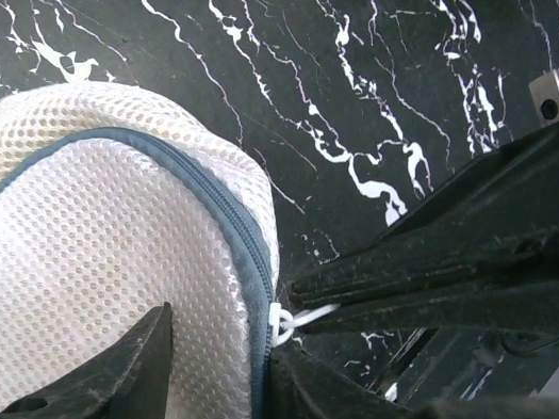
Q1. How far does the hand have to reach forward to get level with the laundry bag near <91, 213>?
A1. About 0.030 metres.

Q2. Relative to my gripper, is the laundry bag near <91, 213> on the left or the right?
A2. That's left.

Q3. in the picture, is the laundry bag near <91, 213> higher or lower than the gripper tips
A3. The laundry bag near <91, 213> is higher in the picture.

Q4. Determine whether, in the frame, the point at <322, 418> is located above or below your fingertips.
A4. The point at <322, 418> appears below the fingertips in the frame.

